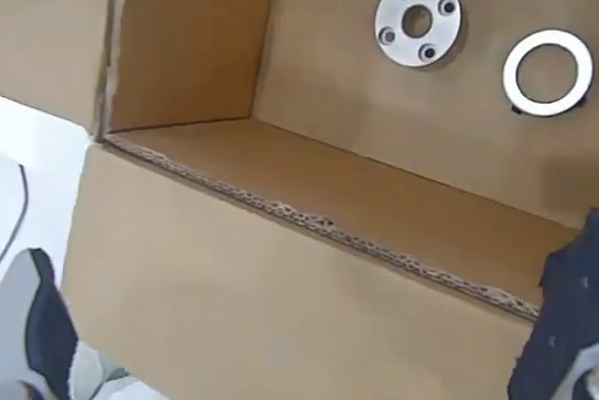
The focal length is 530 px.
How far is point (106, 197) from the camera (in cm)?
31.1
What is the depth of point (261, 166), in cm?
31.6
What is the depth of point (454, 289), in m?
0.229
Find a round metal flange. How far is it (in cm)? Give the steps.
Location: (421, 12)
Edge pixels: (374, 20), (461, 20)
Span in pixels = 461 - 374 = 87 px
True span: about 5.7 cm
Depth = focal length * true span / span in pixels = 530 * 5.7 / 87 = 34.7 cm
